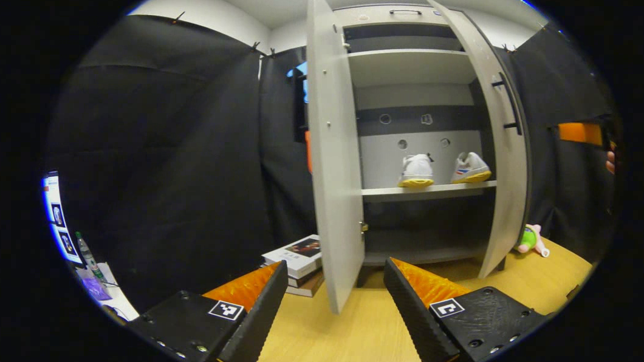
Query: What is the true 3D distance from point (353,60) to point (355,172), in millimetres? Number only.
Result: 400
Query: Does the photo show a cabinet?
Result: Yes
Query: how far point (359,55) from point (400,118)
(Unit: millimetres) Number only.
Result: 323
